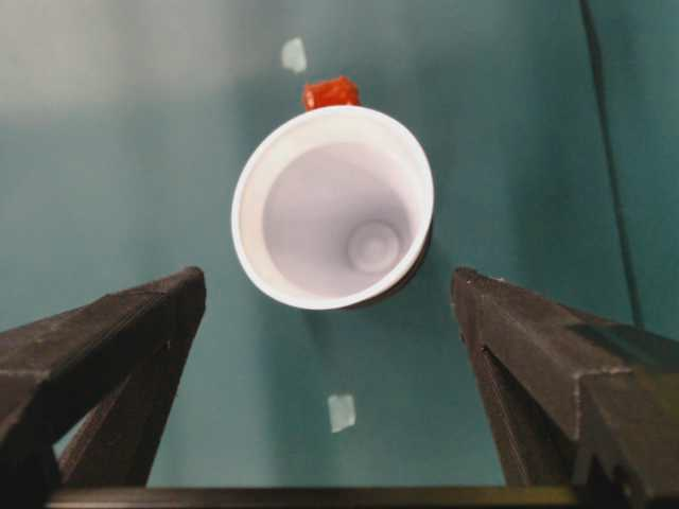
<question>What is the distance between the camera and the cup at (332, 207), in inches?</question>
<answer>11.8 in, roughly.</answer>
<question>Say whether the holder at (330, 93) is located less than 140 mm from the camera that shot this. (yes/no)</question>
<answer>no</answer>
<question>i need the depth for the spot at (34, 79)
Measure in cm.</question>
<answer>Looks like 33.7 cm.</answer>
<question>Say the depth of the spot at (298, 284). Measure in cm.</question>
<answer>The depth is 26.4 cm.</answer>
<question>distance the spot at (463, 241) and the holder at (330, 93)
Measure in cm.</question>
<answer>10.3 cm</answer>
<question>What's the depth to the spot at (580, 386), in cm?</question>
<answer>That's 6.7 cm.</answer>
